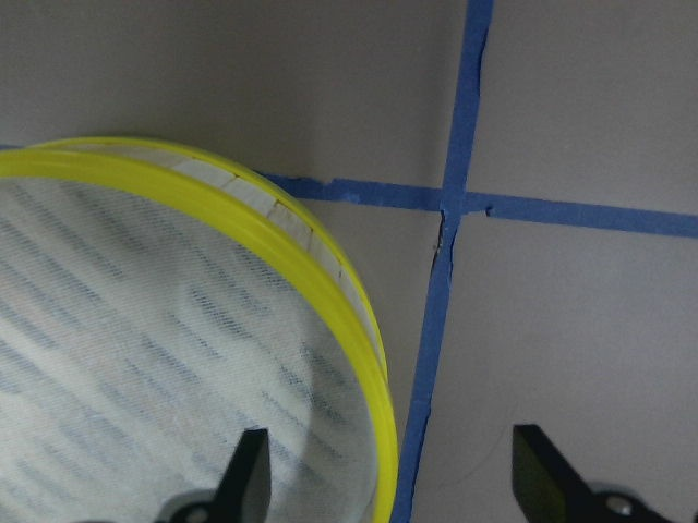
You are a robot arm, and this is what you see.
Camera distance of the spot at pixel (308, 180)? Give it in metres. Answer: 0.21 metres
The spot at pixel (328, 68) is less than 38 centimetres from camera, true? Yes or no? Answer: yes
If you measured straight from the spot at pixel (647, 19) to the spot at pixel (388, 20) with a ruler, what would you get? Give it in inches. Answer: 4 inches
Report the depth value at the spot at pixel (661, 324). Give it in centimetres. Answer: 23 centimetres
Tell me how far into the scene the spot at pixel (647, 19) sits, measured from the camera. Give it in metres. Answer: 0.19 metres
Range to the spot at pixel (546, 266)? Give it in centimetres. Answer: 22 centimetres
